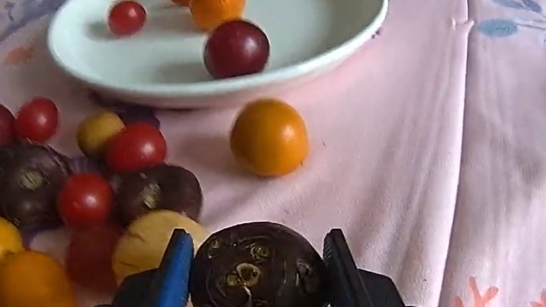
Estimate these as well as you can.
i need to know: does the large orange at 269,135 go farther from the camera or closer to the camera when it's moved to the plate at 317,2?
farther

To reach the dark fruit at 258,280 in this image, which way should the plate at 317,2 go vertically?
down

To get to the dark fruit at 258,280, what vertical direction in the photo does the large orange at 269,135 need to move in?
down

